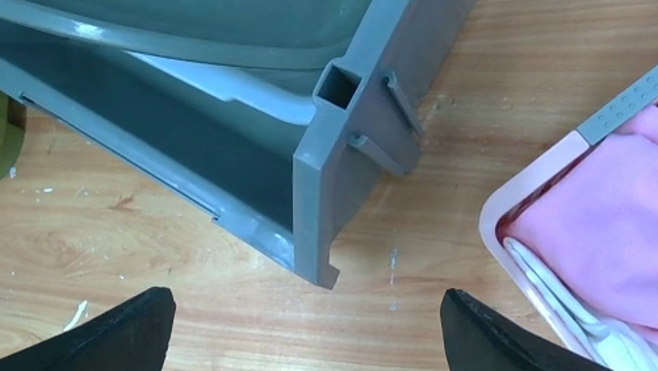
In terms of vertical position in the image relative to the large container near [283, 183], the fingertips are further down.
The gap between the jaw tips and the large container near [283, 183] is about 175 millimetres.
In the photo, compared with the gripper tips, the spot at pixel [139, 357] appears lower.
